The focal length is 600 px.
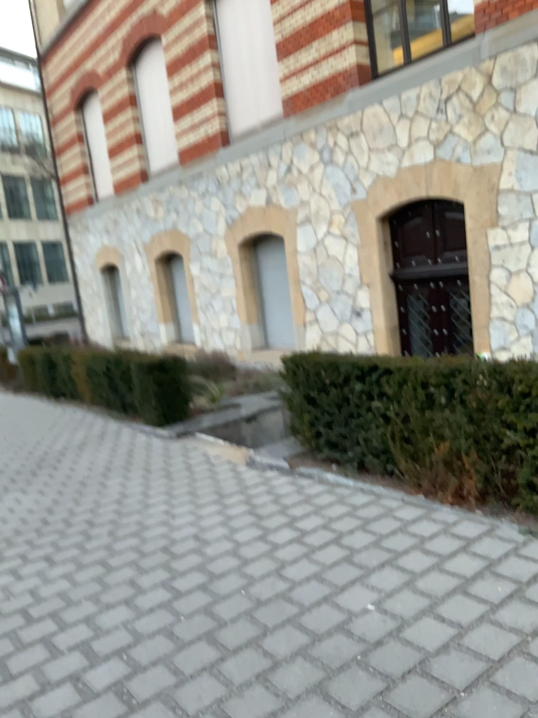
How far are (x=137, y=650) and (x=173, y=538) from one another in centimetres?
104

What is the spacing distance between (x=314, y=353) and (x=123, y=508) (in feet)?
5.68

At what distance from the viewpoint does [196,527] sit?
3600mm

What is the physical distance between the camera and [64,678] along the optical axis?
2361 mm

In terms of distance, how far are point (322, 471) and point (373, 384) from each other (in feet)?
2.75

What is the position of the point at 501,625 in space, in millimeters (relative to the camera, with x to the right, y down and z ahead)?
(874, 1025, 2248)

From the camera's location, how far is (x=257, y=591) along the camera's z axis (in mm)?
2760

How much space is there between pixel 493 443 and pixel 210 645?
5.98 feet

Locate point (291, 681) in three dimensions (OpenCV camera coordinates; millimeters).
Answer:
(81, 1124, 2047)

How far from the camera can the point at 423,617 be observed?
236 centimetres

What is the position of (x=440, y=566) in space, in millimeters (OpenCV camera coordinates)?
(771, 963, 2691)

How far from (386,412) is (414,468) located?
396 millimetres

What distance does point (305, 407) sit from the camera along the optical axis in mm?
4574

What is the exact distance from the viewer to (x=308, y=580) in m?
2.77

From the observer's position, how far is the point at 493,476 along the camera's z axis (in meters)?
3.29

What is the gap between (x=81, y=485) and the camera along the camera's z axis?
454cm

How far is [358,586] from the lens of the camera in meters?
2.64
